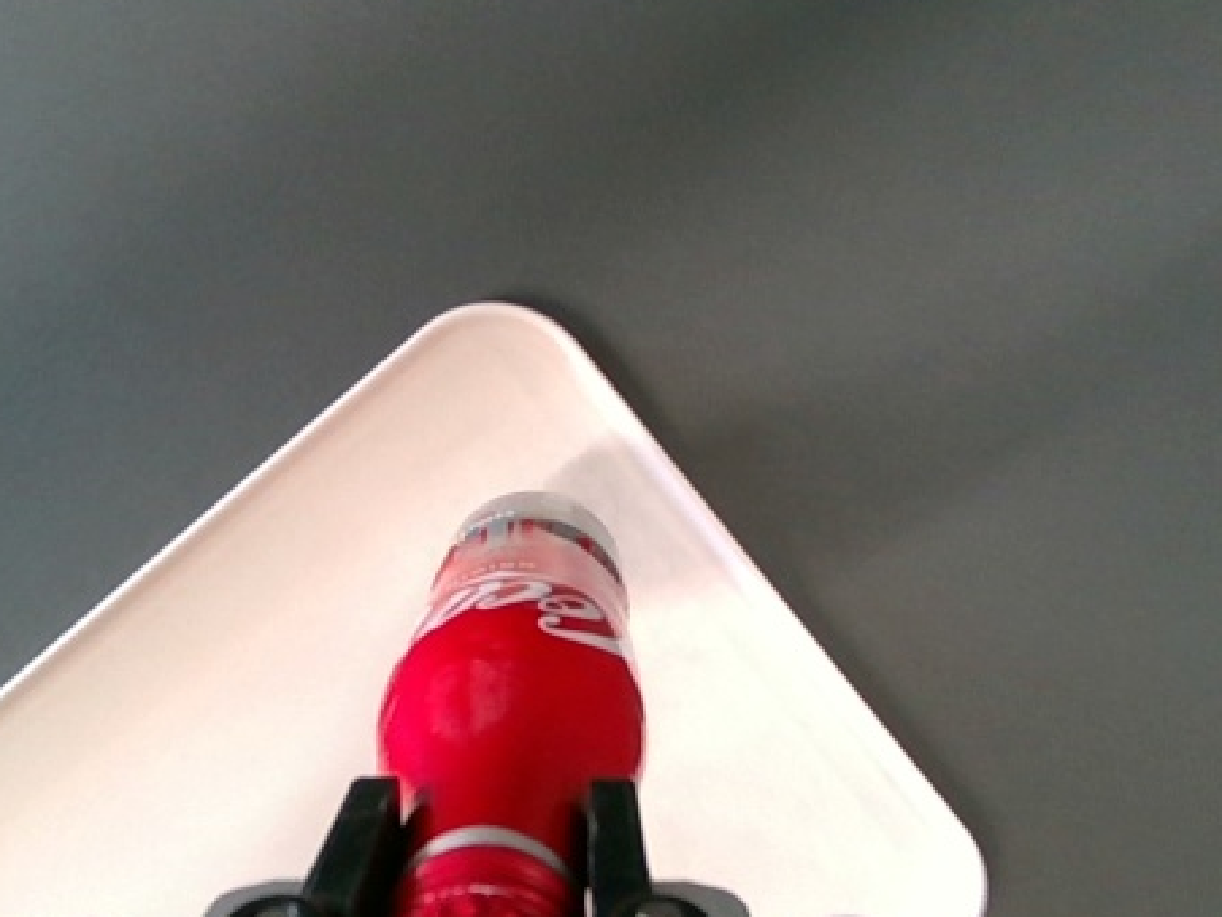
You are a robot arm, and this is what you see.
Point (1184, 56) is 0cm above the table.
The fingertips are 18cm off the table.
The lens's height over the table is 33cm.
